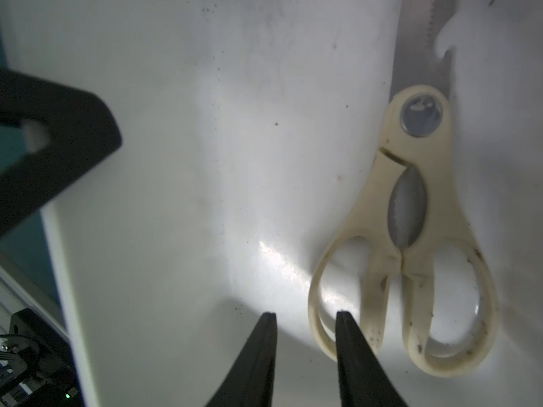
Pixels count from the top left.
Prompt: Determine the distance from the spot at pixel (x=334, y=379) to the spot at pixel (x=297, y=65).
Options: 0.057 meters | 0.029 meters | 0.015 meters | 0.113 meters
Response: 0.113 meters

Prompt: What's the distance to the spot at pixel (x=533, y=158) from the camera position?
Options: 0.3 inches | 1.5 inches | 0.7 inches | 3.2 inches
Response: 3.2 inches

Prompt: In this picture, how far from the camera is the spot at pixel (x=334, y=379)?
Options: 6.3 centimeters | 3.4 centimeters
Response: 6.3 centimeters

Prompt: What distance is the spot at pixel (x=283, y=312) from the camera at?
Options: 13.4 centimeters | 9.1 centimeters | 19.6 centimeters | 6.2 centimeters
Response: 13.4 centimeters

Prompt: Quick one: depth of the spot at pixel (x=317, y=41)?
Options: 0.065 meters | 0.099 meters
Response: 0.099 meters

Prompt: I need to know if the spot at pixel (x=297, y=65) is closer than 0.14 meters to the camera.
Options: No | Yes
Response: Yes

